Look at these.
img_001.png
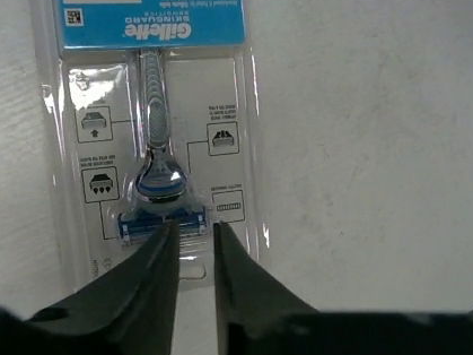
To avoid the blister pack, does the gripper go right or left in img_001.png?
Right
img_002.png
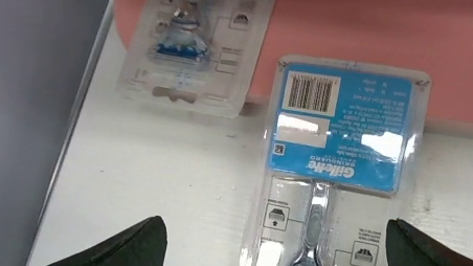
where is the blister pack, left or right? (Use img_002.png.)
Right
